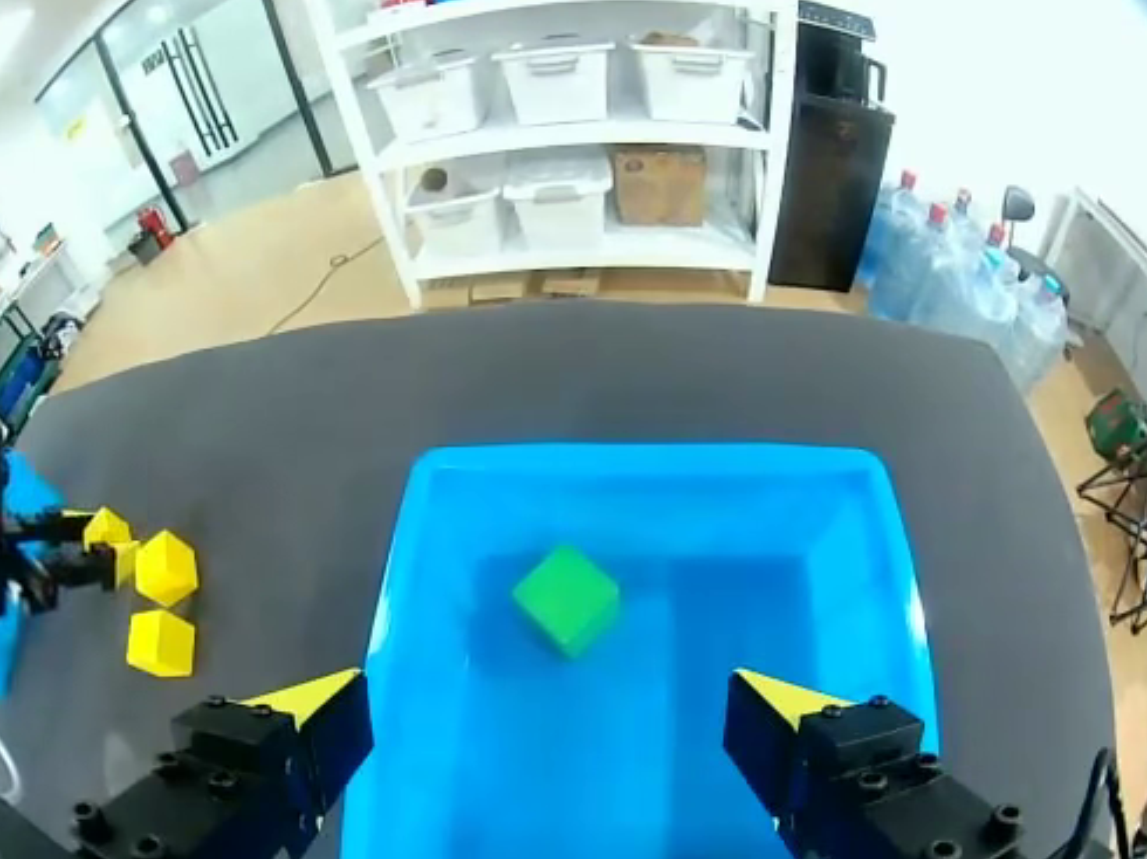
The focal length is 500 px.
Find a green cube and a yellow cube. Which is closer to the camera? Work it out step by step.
Green cube: pixel (567, 593), depth ≈ 18.4 cm
Yellow cube: pixel (167, 562), depth ≈ 21.4 cm
Depths: 18.4 < 21.4
Closer to the camera: green cube
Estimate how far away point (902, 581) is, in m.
0.13
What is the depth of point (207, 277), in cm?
197.7
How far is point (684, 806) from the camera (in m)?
0.16
